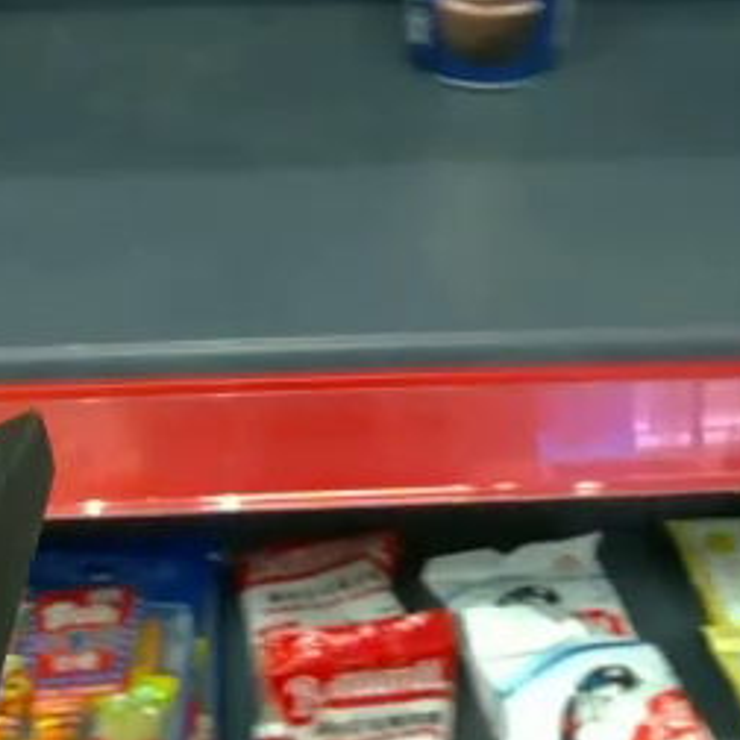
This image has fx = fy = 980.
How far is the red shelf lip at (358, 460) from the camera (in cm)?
28.2
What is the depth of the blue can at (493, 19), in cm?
39.9
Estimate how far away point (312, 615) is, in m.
0.669
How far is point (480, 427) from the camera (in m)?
0.275
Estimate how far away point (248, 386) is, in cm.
26.9
